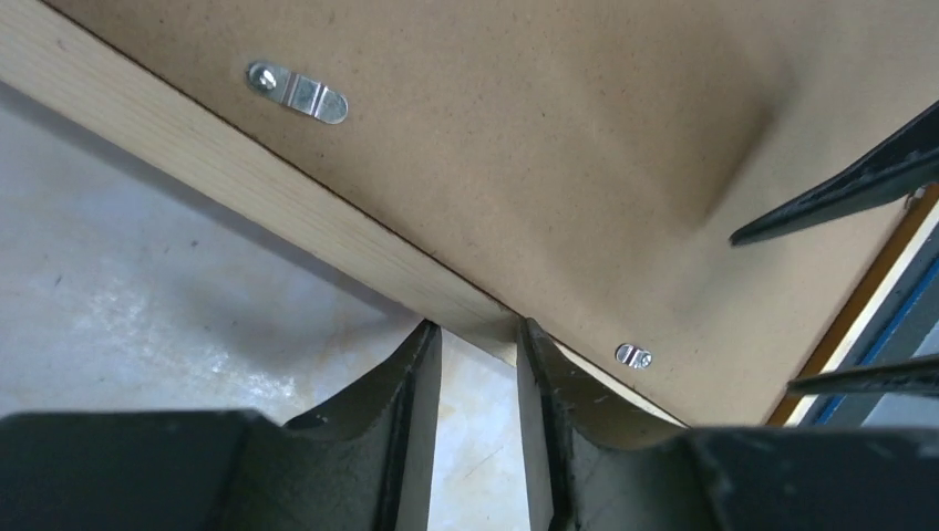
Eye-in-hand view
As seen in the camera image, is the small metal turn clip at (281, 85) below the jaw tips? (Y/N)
N.
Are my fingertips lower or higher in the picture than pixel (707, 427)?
The fingertips are higher in the picture.
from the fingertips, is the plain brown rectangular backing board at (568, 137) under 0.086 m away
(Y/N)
Y.
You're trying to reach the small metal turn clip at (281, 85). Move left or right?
From what I can see, left.
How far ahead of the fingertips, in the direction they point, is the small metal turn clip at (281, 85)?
2.1 cm along the approach axis.
